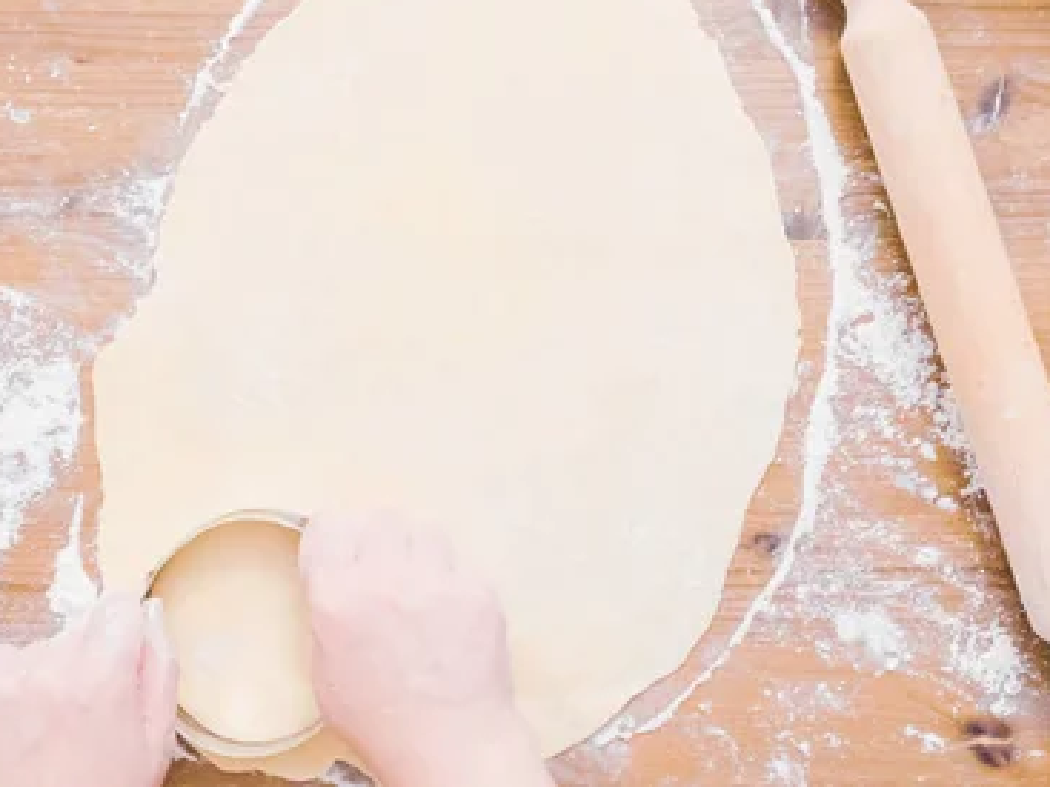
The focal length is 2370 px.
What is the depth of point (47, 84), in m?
1.109
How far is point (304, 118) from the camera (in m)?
1.100
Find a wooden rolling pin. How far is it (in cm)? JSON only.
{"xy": [979, 327], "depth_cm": 106.3}
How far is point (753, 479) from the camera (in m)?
1.101
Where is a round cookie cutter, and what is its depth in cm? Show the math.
Location: (181, 714)
Edge pixels: (230, 513), (236, 759)
Apparent size = √((236 − 230)² + (759 − 513)²) = 246 px
Physical size ≈ 11.3 cm
Distance from the camera = focal length × physical size / apparent size = 2370 × 11.3 / 246 = 108.9 cm
